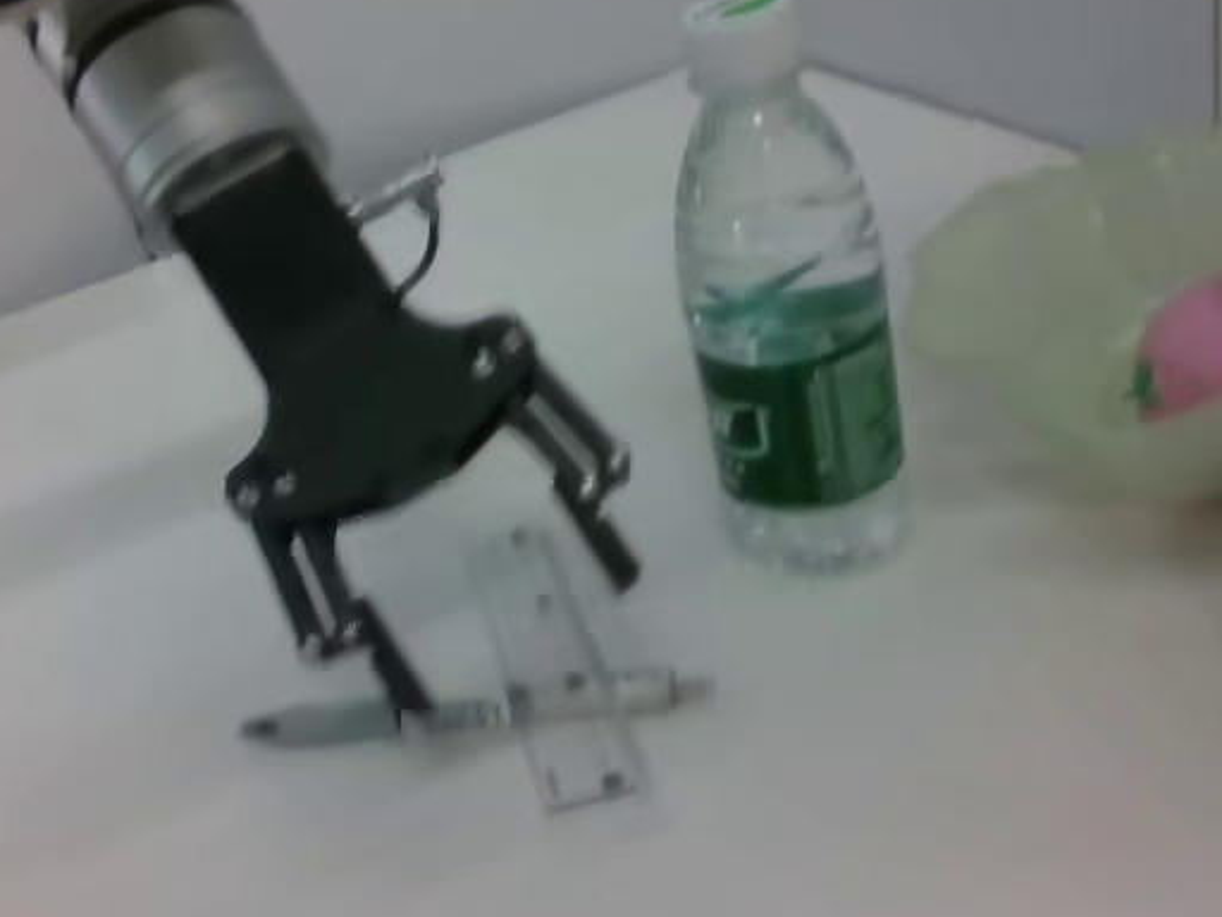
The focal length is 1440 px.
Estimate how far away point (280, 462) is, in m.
0.373
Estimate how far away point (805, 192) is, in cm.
39.7
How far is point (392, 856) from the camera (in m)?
0.398
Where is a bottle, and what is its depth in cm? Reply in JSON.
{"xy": [779, 239], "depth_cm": 40.0}
